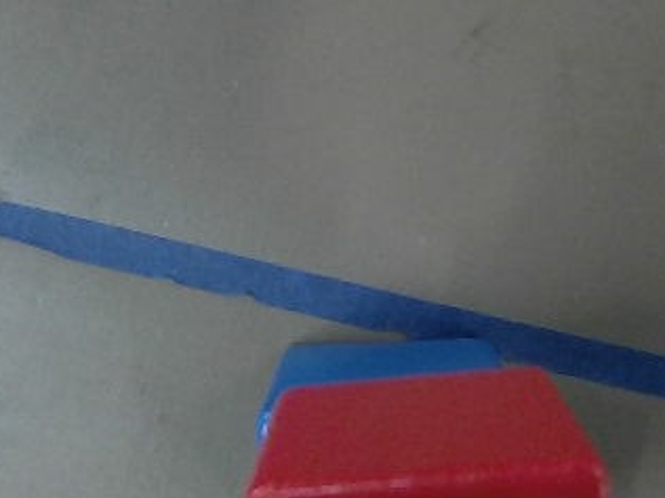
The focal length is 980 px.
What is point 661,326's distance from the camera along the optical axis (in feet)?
0.732

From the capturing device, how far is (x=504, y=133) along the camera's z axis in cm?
21.8

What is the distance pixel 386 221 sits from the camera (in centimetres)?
22.2

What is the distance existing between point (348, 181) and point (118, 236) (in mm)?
54

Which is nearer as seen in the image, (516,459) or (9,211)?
(516,459)

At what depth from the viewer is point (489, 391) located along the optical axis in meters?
0.164

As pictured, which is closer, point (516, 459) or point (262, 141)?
point (516, 459)

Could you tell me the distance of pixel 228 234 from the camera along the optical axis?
22.4cm

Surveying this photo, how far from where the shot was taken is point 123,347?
0.753ft

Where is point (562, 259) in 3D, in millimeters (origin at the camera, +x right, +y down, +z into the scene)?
(53, 2, 222)

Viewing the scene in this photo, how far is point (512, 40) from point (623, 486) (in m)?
0.107

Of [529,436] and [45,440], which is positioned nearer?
[529,436]

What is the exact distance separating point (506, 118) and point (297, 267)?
0.058 m

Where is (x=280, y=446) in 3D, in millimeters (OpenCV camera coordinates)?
(-8, 30, 149)

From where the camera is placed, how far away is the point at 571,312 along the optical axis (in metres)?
0.224

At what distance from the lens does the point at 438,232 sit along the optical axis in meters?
0.222

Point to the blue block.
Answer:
(377, 366)
